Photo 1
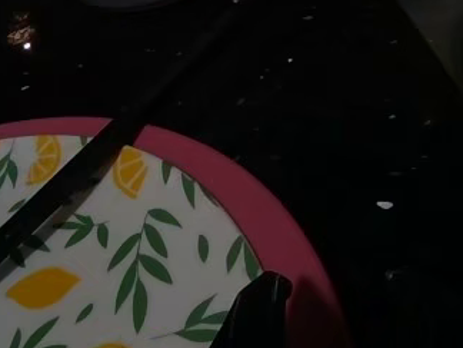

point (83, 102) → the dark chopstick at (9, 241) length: 8.7 centimeters
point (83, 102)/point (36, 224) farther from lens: Point (83, 102)
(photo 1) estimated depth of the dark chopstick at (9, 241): 16.8 centimeters
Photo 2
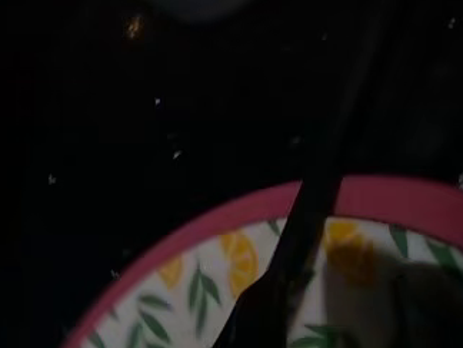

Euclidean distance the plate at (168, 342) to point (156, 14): 16.2 centimeters
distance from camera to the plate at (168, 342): 15.9 centimeters
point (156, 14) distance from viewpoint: 27.1 centimeters
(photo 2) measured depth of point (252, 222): 14.4 centimeters
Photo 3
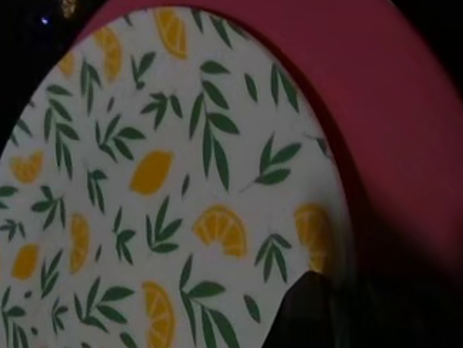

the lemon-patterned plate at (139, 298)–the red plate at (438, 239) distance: 9.3 centimeters
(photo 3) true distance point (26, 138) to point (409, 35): 14.7 centimeters
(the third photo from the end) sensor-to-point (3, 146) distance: 19.9 centimeters
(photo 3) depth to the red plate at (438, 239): 9.4 centimeters
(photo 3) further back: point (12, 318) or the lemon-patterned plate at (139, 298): Point (12, 318)
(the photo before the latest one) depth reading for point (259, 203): 14.4 centimeters
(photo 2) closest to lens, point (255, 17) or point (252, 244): Point (252, 244)
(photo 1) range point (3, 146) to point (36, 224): 4.1 centimeters
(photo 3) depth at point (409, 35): 10.2 centimeters
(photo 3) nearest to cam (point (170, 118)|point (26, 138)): Point (170, 118)
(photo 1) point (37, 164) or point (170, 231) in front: Point (170, 231)
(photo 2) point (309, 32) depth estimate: 19.1 centimeters
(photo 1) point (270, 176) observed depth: 18.3 centimeters
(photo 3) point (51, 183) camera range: 20.1 centimeters
